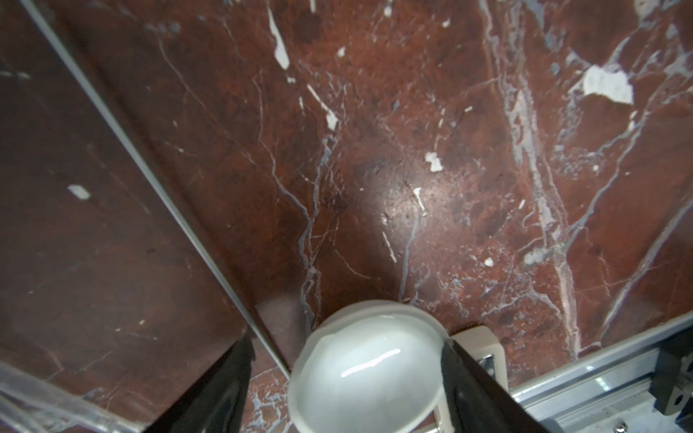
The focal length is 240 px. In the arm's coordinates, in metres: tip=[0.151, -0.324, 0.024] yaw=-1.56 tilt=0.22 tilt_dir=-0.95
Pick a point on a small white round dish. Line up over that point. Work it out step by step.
Small white round dish: at (367, 367)
Going straight down, the gripper lands at: (343, 356)
Error right in the picture ≈ 0.010 m
Error up in the picture ≈ -0.007 m
Picture right, in the arm's axes = (cos(yaw), sin(yaw)) = (cos(-1.56), sin(-1.56)) = (0.011, -1.000)
Picture up, in the arm's axes = (-sin(yaw), cos(yaw)) = (1.000, 0.011)
Move = error right × picture right + error up × picture up = 0.010 × (0.011, -1.000) + (-0.007) × (1.000, 0.011) = (-0.007, -0.010) m
New position = tip + move = (0.151, -0.324) + (-0.007, -0.010) = (0.144, -0.334) m
Length of the move = √((-0.007)² + (-0.010)²) = 0.012 m
Lined up before the move (within 0.02 m)? 0.012 < 0.02, so yes
